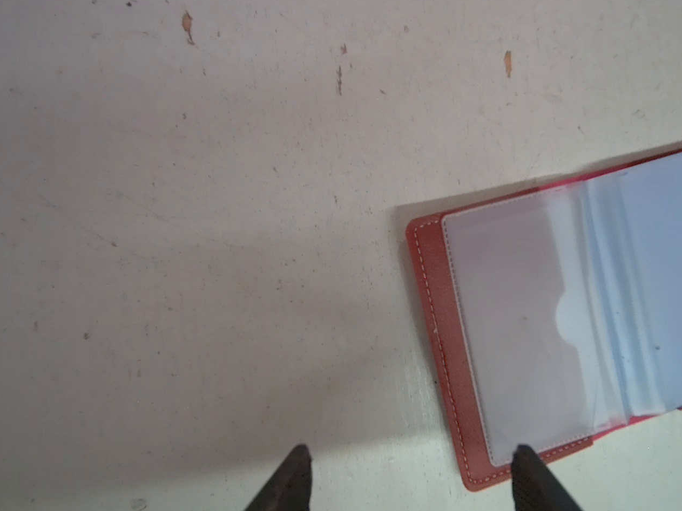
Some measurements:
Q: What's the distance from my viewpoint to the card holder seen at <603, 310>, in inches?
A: around 5.1 inches
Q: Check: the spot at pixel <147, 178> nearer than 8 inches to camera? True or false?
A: true
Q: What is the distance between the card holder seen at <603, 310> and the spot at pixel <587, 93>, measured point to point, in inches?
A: around 3.3 inches
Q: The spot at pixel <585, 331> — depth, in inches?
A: around 5.2 inches
